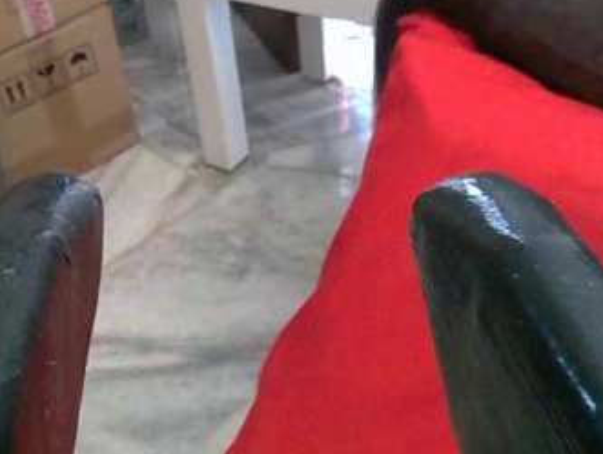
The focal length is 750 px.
(1) How far into the scene is pixel (314, 101), counting from the camera?
Solution: 121 cm
(2) Not the pixel distance, the real one: how far is pixel (42, 101) from pixel (314, 101)?
Solution: 44 cm
(3) what's the real distance pixel (163, 161) to pixel (228, 143)
Solution: 13 cm
